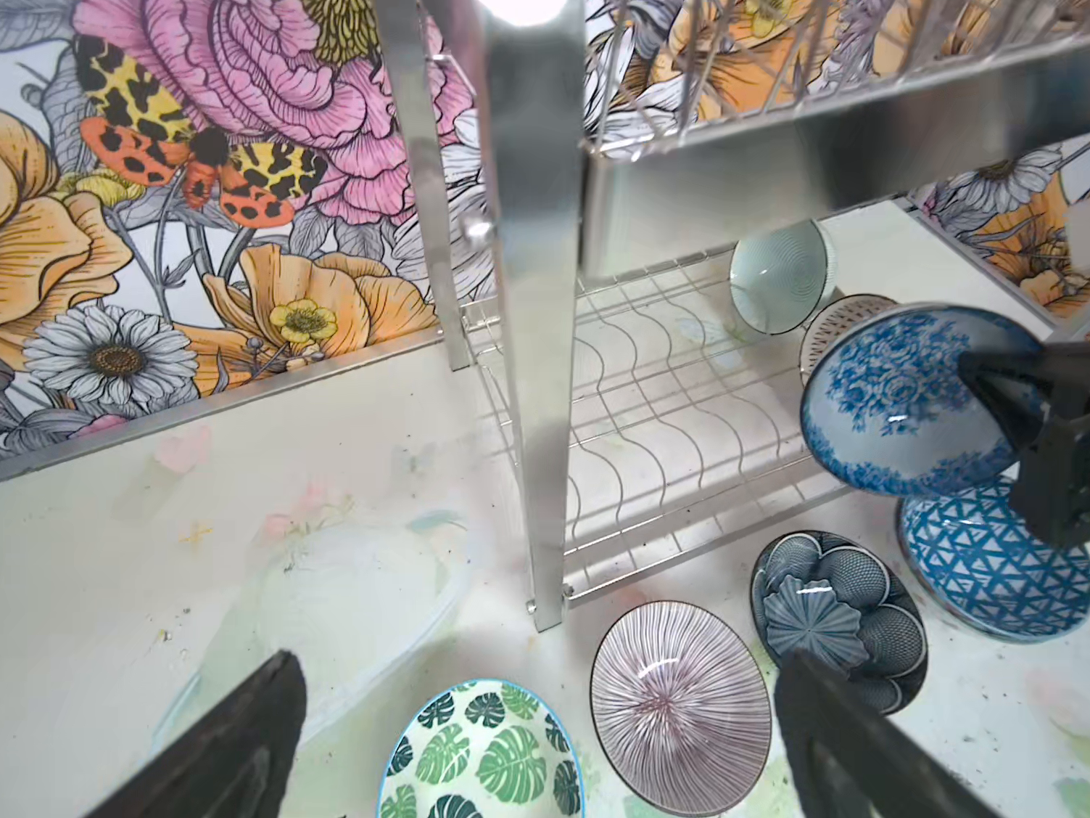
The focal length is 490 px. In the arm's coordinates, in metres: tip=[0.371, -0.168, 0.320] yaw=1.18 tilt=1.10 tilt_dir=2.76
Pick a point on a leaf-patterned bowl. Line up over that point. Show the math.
Leaf-patterned bowl: pixel (481, 778)
Where the gripper would land: (549, 760)
Gap right in the picture ≈ -0.047 m
Gap up in the picture ≈ -0.007 m
Picture right, in the arm's axes = (cos(yaw), sin(yaw)) = (cos(1.18), sin(1.18)) = (0.381, 0.925)
Picture up, in the arm's axes = (-sin(yaw), cos(yaw)) = (-0.925, 0.381)
Move = gap right × picture right + gap up × picture up = -0.047 × (0.381, 0.925) + (-0.007) × (-0.925, 0.381) = (-0.011, -0.046) m
Target = tip + move = (0.371, -0.168) + (-0.011, -0.046) = (0.360, -0.214) m
Distance to move = √((-0.011)² + (-0.046)²) = 0.047 m
Lined up already (within 0.02 m)? 0.047 ≥ 0.02, so no
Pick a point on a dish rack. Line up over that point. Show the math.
Dish rack: pixel (645, 400)
Where the gripper would land: (549, 760)
Gap right in the picture ≈ 0.105 m
Gap up in the picture ≈ 0.288 m
Picture right, in the arm's axes = (cos(yaw), sin(yaw)) = (cos(1.18), sin(1.18)) = (0.381, 0.925)
Picture up, in the arm's axes = (-sin(yaw), cos(yaw)) = (-0.925, 0.381)
Move = gap right × picture right + gap up × picture up = 0.105 × (0.381, 0.925) + 0.288 × (-0.925, 0.381) = (-0.226, 0.207) m
Target = tip + move = (0.371, -0.168) + (-0.226, 0.207) = (0.145, 0.039) m
Distance to move = √((-0.226)² + 0.207²) = 0.306 m
Lined up already (within 0.02 m)? 0.306 ≥ 0.02, so no
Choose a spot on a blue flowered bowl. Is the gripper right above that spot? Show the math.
Blue flowered bowl: pixel (902, 430)
Where the gripper would land: (549, 760)
Gap right in the picture ≈ 0.229 m
Gap up in the picture ≈ 0.154 m
Picture right, in the arm's axes = (cos(yaw), sin(yaw)) = (cos(1.18), sin(1.18)) = (0.381, 0.925)
Picture up, in the arm's axes = (-sin(yaw), cos(yaw)) = (-0.925, 0.381)
Move = gap right × picture right + gap up × picture up = 0.229 × (0.381, 0.925) + 0.154 × (-0.925, 0.381) = (-0.055, 0.270) m
Target = tip + move = (0.371, -0.168) + (-0.055, 0.270) = (0.316, 0.102) m
Distance to move = √((-0.055)² + 0.270²) = 0.276 m
Lined up (within 0.02 m)? 0.276 ≥ 0.02, so no
